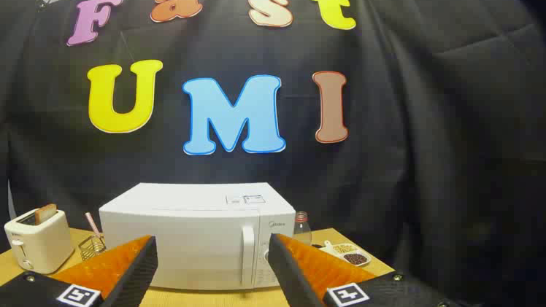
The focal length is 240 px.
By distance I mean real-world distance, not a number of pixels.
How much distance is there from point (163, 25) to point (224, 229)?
87.0 centimetres

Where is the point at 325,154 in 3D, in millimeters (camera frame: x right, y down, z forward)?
(189, 4, 850)

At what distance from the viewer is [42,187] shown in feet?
1.982

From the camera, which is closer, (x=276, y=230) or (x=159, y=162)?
(x=276, y=230)

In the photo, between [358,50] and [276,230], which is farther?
[358,50]

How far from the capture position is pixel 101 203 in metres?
0.689

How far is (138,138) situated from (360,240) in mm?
952

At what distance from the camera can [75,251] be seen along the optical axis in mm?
487

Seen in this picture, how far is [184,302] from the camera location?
0.380 m

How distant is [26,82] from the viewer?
1.823 ft

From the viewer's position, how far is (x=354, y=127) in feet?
2.841

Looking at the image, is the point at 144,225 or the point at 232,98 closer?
the point at 144,225

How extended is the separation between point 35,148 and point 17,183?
220mm

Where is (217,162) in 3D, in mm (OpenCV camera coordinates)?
(-184, 34, 789)

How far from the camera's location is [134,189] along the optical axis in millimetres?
555

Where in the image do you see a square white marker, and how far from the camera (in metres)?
(77, 294), 0.051 metres

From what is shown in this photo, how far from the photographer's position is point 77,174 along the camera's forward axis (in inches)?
25.99

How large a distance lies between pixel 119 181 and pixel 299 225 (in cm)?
64.0
